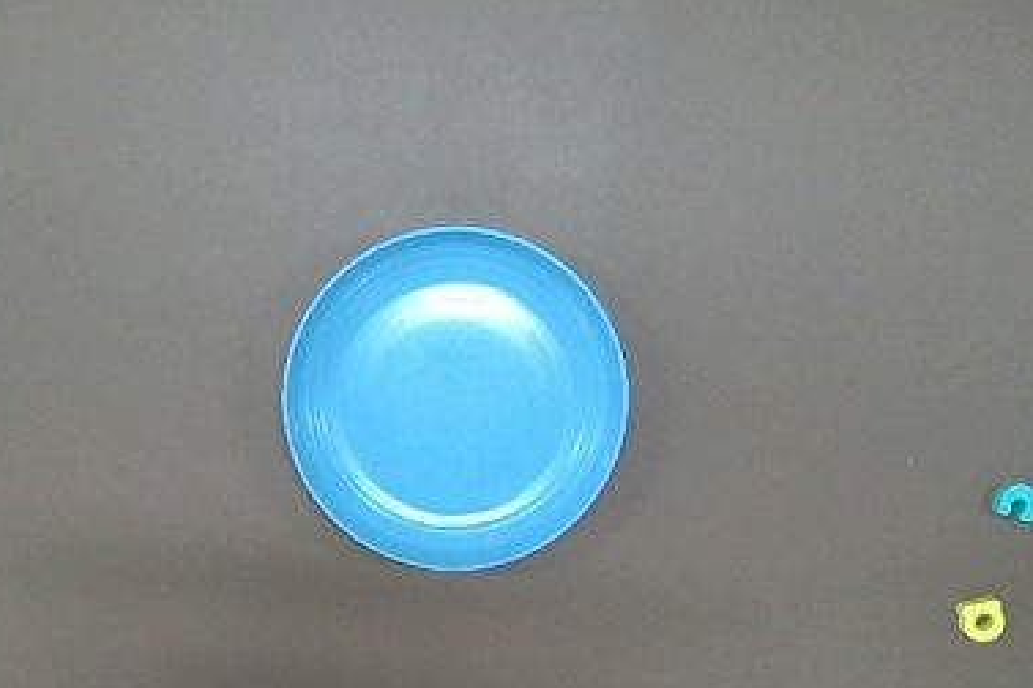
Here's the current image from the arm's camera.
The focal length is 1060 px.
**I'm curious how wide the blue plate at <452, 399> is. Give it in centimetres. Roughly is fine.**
about 20 cm

